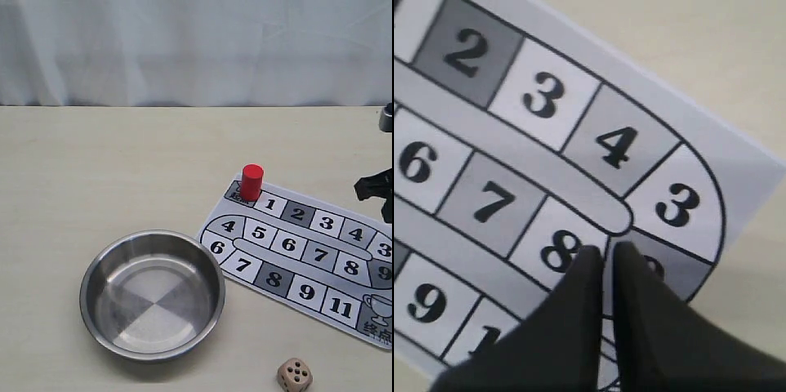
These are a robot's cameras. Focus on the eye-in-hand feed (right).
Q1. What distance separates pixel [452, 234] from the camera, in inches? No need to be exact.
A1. 9

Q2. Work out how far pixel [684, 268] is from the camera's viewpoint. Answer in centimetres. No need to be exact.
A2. 21

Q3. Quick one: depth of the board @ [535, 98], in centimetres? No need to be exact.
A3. 21

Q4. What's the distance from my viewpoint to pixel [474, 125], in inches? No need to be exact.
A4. 8

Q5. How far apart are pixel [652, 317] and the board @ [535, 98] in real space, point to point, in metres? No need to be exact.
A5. 0.16

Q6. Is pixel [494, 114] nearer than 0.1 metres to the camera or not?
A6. no

